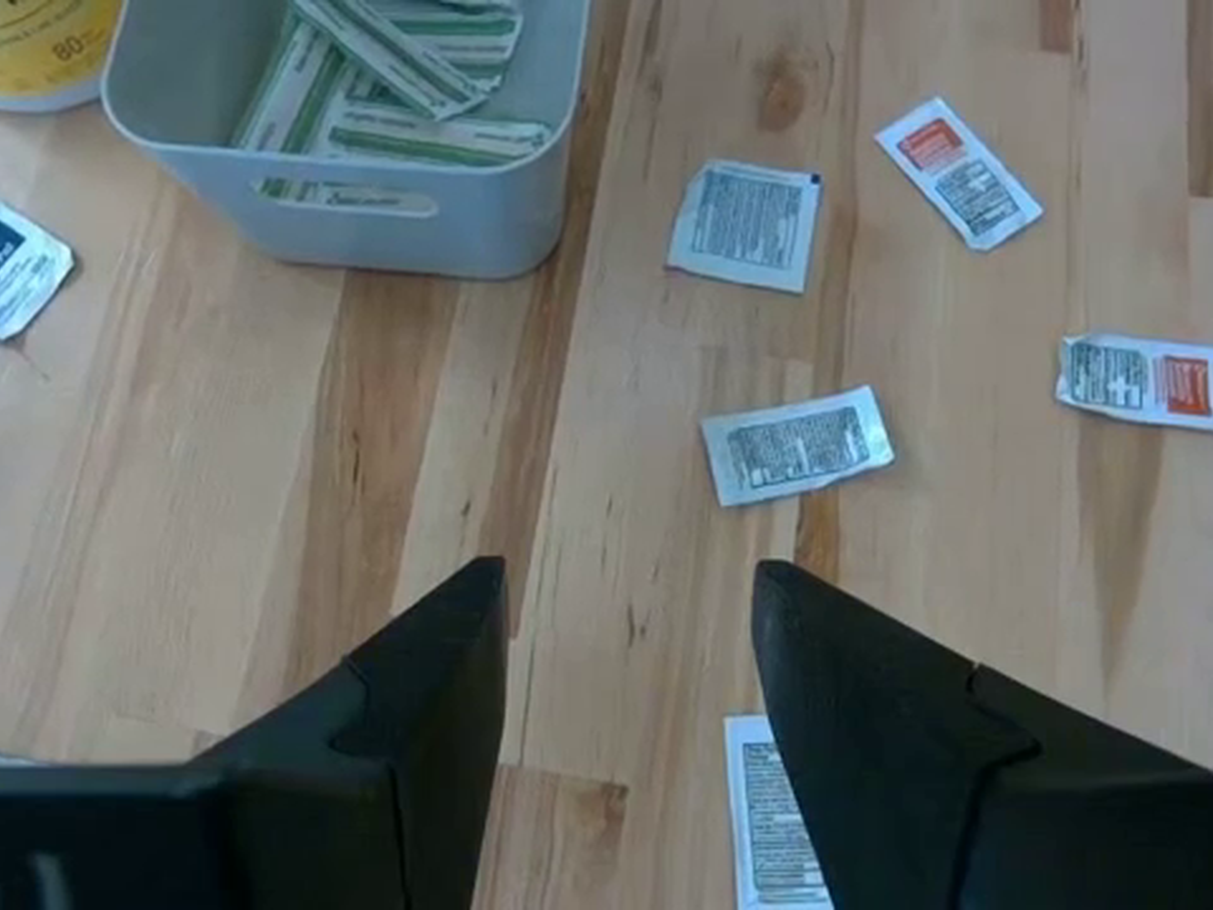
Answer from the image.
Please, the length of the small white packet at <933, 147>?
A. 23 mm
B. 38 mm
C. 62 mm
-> C. 62 mm
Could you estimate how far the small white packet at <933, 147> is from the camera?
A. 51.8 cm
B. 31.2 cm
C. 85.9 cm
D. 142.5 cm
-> B. 31.2 cm
